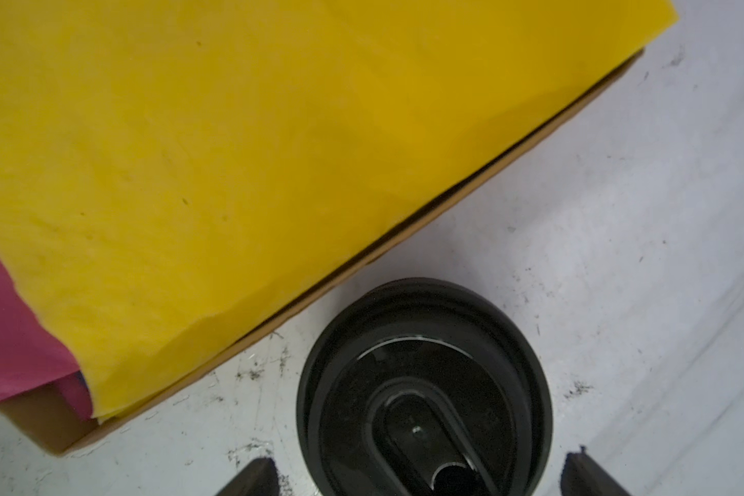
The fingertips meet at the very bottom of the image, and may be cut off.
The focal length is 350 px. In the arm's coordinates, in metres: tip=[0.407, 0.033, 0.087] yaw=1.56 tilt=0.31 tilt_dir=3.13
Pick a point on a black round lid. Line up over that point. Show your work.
Black round lid: at (424, 421)
Going straight down, the gripper lands at: (413, 433)
Offset right in the picture ≈ 0.004 m
Offset up in the picture ≈ 0.004 m
Picture right, in the arm's axes = (cos(yaw), sin(yaw)) = (cos(1.56), sin(1.56)) = (0.011, 1.000)
Picture up, in the arm's axes = (-sin(yaw), cos(yaw)) = (-1.000, 0.011)
Move = offset right × picture right + offset up × picture up = 0.004 × (0.011, 1.000) + 0.004 × (-1.000, 0.011) = (-0.004, 0.004) m
Goal = tip + move = (0.407, 0.033) + (-0.004, 0.004) = (0.403, 0.037) m
Length of the move = √((-0.004)² + 0.004²) = 0.006 m
Already lined up (within 0.02 m)? 0.006 < 0.02, so yes
